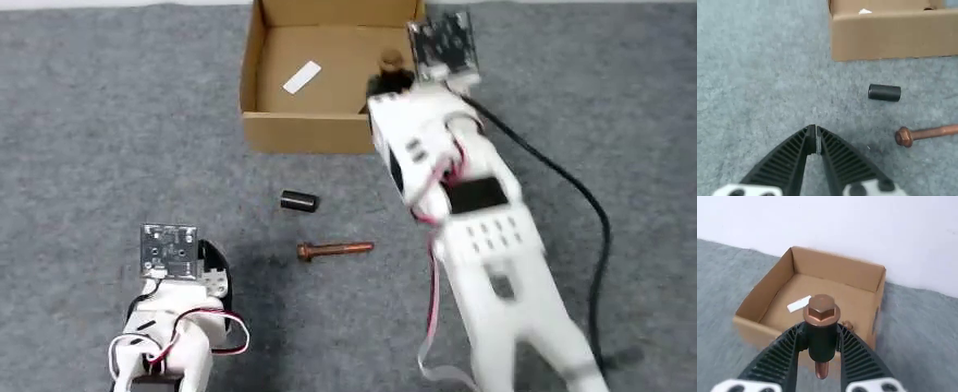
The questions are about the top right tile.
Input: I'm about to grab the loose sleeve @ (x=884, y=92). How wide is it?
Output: About 1.8 centimeters.
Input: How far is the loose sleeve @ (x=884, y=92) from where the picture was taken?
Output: About 21.2 centimeters.
